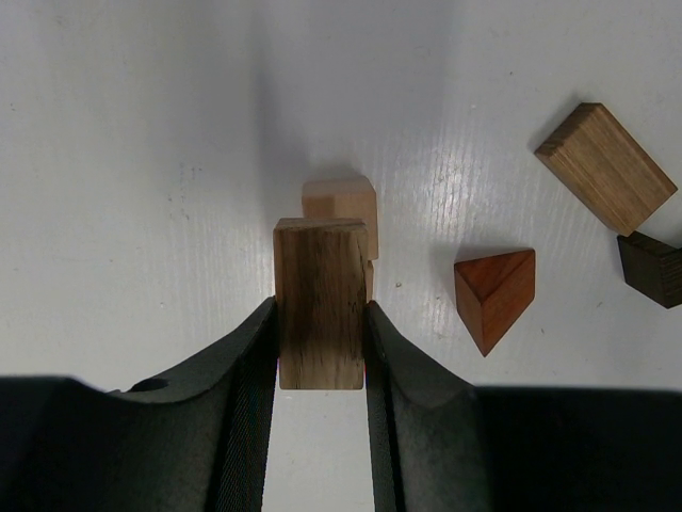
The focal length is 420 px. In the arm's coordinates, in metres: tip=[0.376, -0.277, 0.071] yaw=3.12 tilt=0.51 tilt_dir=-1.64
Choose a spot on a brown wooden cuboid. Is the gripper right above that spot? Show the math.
Brown wooden cuboid: pixel (320, 293)
Spot straight below the gripper: (322, 308)
Offset right in the picture ≈ 0.000 m
Offset up in the picture ≈ 0.013 m
Picture right, in the arm's axes = (cos(yaw), sin(yaw)) = (cos(3.12), sin(3.12)) = (-1.000, 0.022)
Picture up, in the arm's axes = (-sin(yaw), cos(yaw)) = (-0.022, -1.000)
Move = offset right × picture right + offset up × picture up = 0.000 × (-1.000, 0.022) + 0.013 × (-0.022, -1.000) = (0.000, -0.013) m
Goal = tip + move = (0.376, -0.277) + (0.000, -0.013) = (0.376, -0.290) m
Length of the move = √(0.000² + (-0.013)²) = 0.013 m
Lined up (within 0.02 m)? 0.013 < 0.02, so yes
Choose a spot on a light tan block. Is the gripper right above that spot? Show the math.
Light tan block: pixel (341, 204)
Spot straight below the gripper: (322, 308)
Offset right in the picture ≈ 0.006 m
Offset up in the picture ≈ 0.032 m
Picture right, in the arm's axes = (cos(yaw), sin(yaw)) = (cos(3.12), sin(3.12)) = (-1.000, 0.022)
Picture up, in the arm's axes = (-sin(yaw), cos(yaw)) = (-0.022, -1.000)
Move = offset right × picture right + offset up × picture up = 0.006 × (-1.000, 0.022) + 0.032 × (-0.022, -1.000) = (-0.007, -0.032) m
Goal = tip + move = (0.376, -0.277) + (-0.007, -0.032) = (0.369, -0.309) m
Length of the move = √((-0.007)² + (-0.032)²) = 0.033 m
Lined up (within 0.02 m)? 0.033 ≥ 0.02, so no
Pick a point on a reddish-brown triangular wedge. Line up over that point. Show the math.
Reddish-brown triangular wedge: pixel (496, 293)
Spot straight below the gripper: (322, 308)
Offset right in the picture ≈ 0.075 m
Offset up in the picture ≈ -0.009 m, ignoring height (the point only appears above the landing spot because of the viewpoint)
Picture right, in the arm's axes = (cos(yaw), sin(yaw)) = (cos(3.12), sin(3.12)) = (-1.000, 0.022)
Picture up, in the arm's axes = (-sin(yaw), cos(yaw)) = (-0.022, -1.000)
Move = offset right × picture right + offset up × picture up = 0.075 × (-1.000, 0.022) + (-0.009) × (-0.022, -1.000) = (-0.075, 0.011) m
Goal = tip + move = (0.376, -0.277) + (-0.075, 0.011) = (0.301, -0.266) m
Length of the move = √((-0.075)² + 0.011²) = 0.076 m
Already lined up (within 0.02 m)? 0.076 ≥ 0.02, so no
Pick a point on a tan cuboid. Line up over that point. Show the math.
Tan cuboid: pixel (604, 166)
Spot straight below the gripper: (322, 308)
Offset right in the picture ≈ 0.122 m
Offset up in the picture ≈ 0.044 m
Picture right, in the arm's axes = (cos(yaw), sin(yaw)) = (cos(3.12), sin(3.12)) = (-1.000, 0.022)
Picture up, in the arm's axes = (-sin(yaw), cos(yaw)) = (-0.022, -1.000)
Move = offset right × picture right + offset up × picture up = 0.122 × (-1.000, 0.022) + 0.044 × (-0.022, -1.000) = (-0.123, -0.041) m
Goal = tip + move = (0.376, -0.277) + (-0.123, -0.041) = (0.253, -0.318) m
Length of the move = √((-0.123)² + (-0.041)²) = 0.130 m
Already lined up (within 0.02 m)? 0.130 ≥ 0.02, so no
